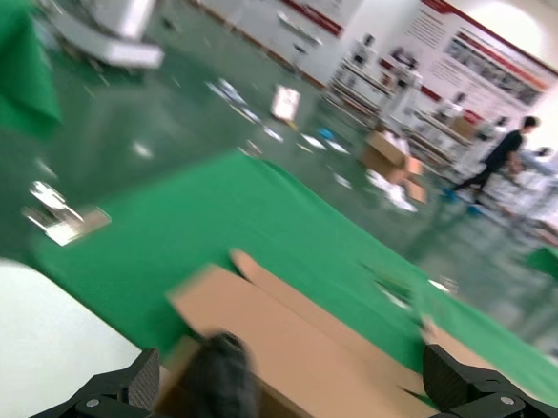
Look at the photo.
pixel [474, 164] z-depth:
6.94 metres
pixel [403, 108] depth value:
6.98 metres
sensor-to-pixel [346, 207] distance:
3.26 metres
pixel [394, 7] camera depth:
6.51 metres
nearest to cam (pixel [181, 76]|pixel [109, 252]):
pixel [109, 252]
